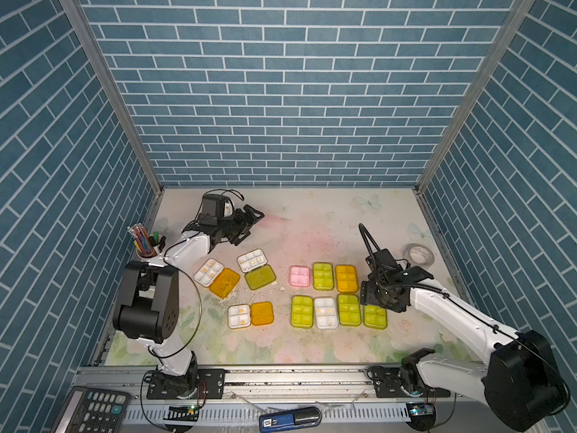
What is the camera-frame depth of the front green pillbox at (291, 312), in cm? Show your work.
True span ~ 8.9 cm
Opposite edges: (291, 297), (291, 327)
Apparent span = 327 - 297 = 30 px
Focal length ~ 280 px
Depth = focal length * true span / apparent span = 280 * 8.9 / 30 = 83.1 cm
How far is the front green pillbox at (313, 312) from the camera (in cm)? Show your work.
True span ~ 8.5 cm
Opposite edges: (313, 299), (313, 326)
Apparent span = 326 - 299 = 27 px
Depth = focal length * true span / apparent span = 280 * 8.5 / 27 = 88.1 cm
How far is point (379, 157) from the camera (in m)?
1.149
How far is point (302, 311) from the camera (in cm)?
87.2
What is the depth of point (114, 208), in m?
0.942
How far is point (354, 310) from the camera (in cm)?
88.2
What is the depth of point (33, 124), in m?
0.633
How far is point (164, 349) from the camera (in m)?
0.538
